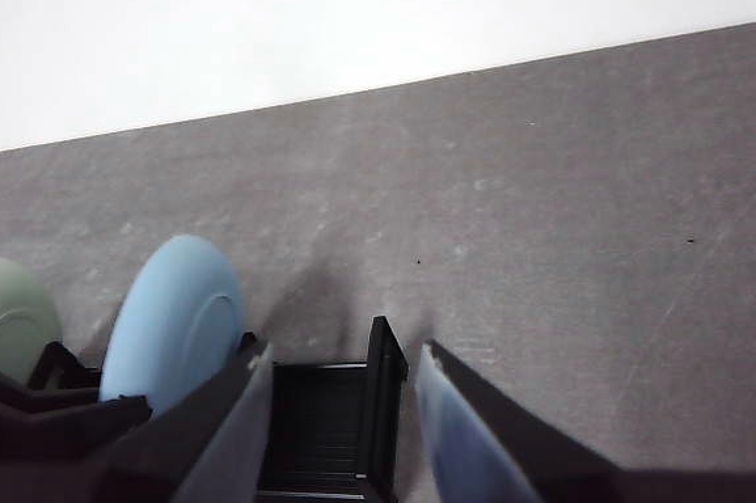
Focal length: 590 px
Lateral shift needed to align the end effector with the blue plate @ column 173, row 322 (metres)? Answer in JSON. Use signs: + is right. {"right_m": -0.102}
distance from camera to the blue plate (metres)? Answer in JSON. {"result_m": 0.349}
